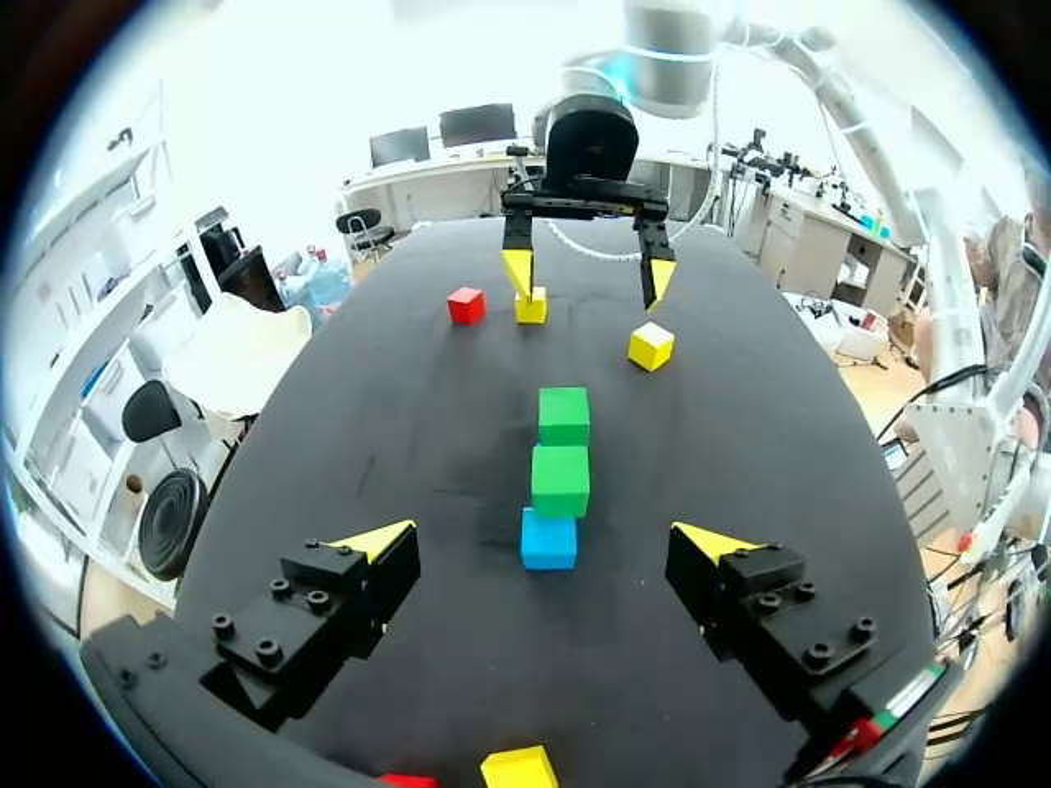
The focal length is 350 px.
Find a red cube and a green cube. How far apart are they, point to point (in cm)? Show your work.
Red cube: at (465, 302), depth ≈ 36.4 cm
Green cube: at (560, 468), depth ≈ 18.5 cm
Difference across the image ≈ 17.3 cm
Depth difference = 36.4 − 18.5 = 17.9 cm
Total distance = √(difference across the image² + depth difference²) = √(17.3² + 17.9²) = 24.9 cm
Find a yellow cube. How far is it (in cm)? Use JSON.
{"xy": [651, 343], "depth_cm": 30.1}
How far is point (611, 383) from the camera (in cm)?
31.1
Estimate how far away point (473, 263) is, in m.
0.51
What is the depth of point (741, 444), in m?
0.26
